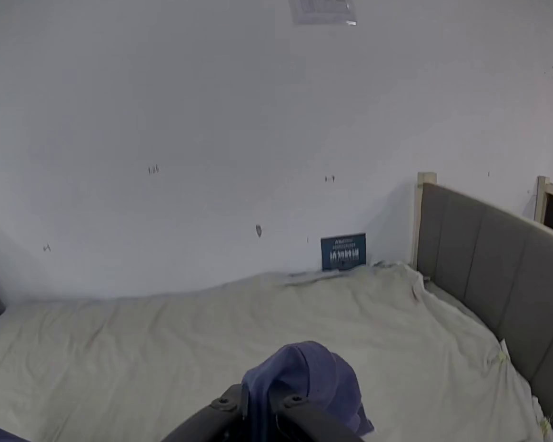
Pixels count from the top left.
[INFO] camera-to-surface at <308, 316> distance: 28.4 in
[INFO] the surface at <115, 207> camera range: 36.5 in
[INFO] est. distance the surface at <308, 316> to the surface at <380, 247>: 18.4 in
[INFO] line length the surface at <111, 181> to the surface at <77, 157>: 7.4 in
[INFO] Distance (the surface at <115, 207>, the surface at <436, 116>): 49.9 in
